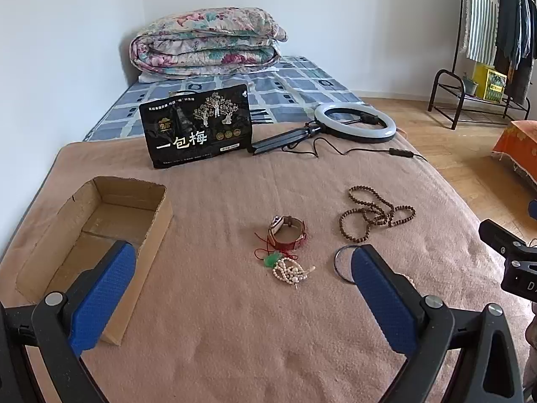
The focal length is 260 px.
Prompt: If every pixel's x were replaced by width minus x, which side would the clothes rack at (447, 87) land on, right or left?
Response: left

Prompt: Which way should I slide the picture under the crop box to centre the clothes rack at (447, 87), right or left?
Response: left

Prompt: To move the black snack bag at (187, 127) farther from the frame's centre, would a left or right pan of the camera help?
Response: right

